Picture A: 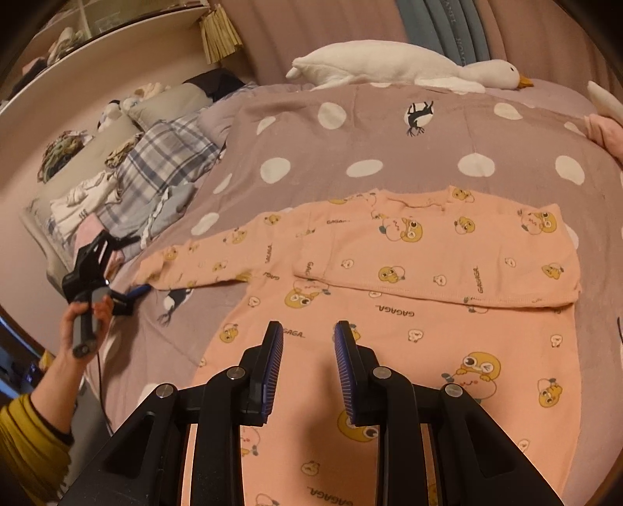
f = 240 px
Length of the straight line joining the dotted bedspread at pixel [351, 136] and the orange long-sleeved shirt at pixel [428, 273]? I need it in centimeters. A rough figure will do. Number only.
37
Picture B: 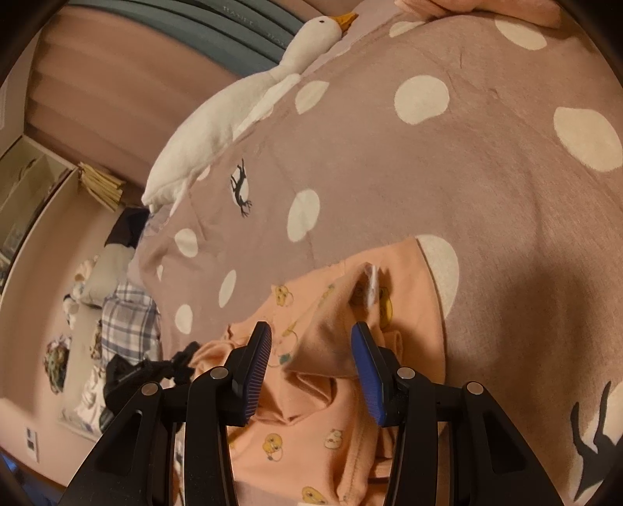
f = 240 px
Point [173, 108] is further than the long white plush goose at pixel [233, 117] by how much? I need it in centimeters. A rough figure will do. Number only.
38
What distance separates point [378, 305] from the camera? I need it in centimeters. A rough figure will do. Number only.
14
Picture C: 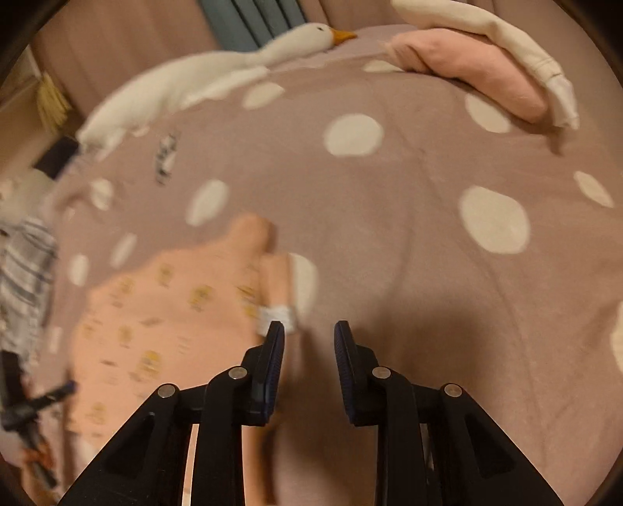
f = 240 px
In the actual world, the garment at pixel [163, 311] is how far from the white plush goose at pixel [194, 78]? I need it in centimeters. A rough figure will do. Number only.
53
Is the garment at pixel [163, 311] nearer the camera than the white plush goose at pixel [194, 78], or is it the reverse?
garment
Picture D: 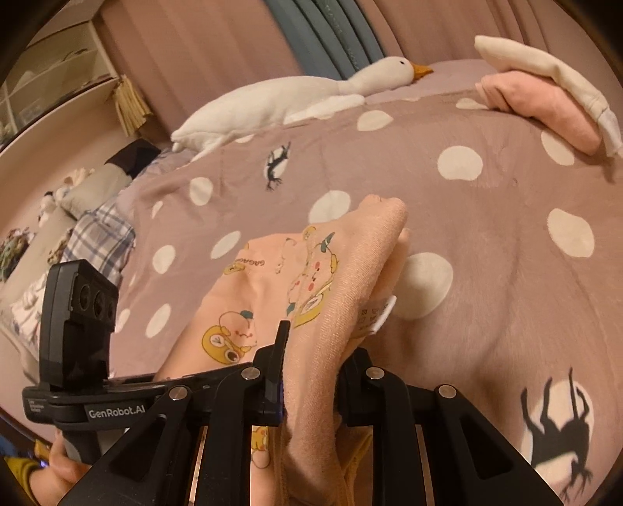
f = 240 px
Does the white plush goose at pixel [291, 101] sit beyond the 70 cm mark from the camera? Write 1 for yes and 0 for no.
0
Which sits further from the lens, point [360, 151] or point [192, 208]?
point [192, 208]
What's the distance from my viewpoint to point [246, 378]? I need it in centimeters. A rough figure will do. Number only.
8
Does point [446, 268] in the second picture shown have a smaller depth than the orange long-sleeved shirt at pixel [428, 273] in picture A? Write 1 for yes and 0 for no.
1
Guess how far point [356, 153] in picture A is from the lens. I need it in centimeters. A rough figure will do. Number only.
43
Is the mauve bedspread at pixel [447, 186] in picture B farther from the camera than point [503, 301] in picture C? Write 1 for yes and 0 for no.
1
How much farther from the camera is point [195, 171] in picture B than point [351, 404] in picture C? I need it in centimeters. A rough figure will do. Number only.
44
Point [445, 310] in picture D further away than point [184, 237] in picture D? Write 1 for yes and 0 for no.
0
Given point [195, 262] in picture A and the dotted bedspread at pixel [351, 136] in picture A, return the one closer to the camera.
point [195, 262] in picture A
